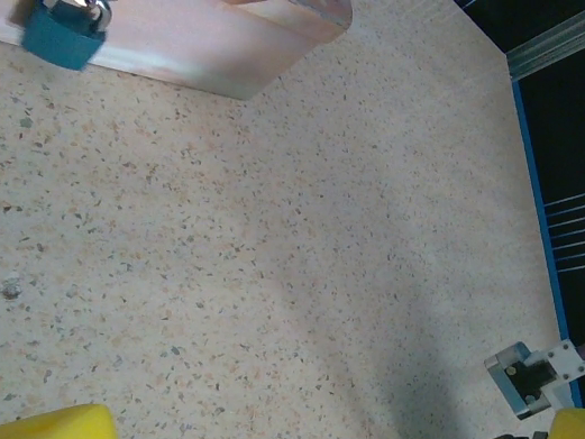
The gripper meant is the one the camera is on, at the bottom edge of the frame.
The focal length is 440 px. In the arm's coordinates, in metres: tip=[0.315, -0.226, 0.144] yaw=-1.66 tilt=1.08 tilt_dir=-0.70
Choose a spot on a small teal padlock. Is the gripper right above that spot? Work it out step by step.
Small teal padlock: pixel (63, 34)
Where the gripper would land: (97, 422)
Offset right in the picture ≈ -0.051 m
Offset up in the picture ≈ 0.144 m
Picture right, in the arm's axes = (cos(yaw), sin(yaw)) = (cos(-1.66), sin(-1.66)) = (-0.089, -0.996)
Picture up, in the arm's axes = (-sin(yaw), cos(yaw)) = (0.996, -0.089)
Move = offset right × picture right + offset up × picture up = -0.051 × (-0.089, -0.996) + 0.144 × (0.996, -0.089) = (0.148, 0.038) m
New position = tip + move = (0.315, -0.226) + (0.148, 0.038) = (0.463, -0.188) m
Length of the move = √(0.148² + 0.038²) = 0.153 m
Lined up (within 0.02 m)? 0.153 ≥ 0.02, so no
